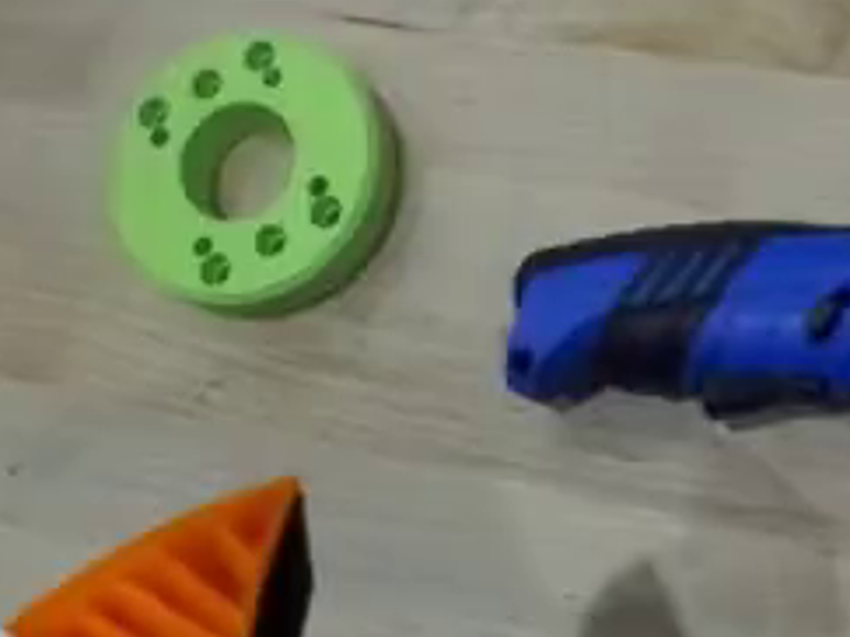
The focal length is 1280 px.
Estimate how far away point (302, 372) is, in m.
0.396
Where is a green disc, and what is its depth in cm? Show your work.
Position in the image: (253, 264)
Opposite edges: (113, 173), (397, 173)
Size in the image = 397 − 113 = 284 px
Actual size ≈ 9.0 cm
Distance from the camera = focal length × actual size / size in the image = 1280 × 9.0 / 284 = 40.6 cm
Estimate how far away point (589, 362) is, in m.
0.348
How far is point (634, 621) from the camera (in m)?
0.363
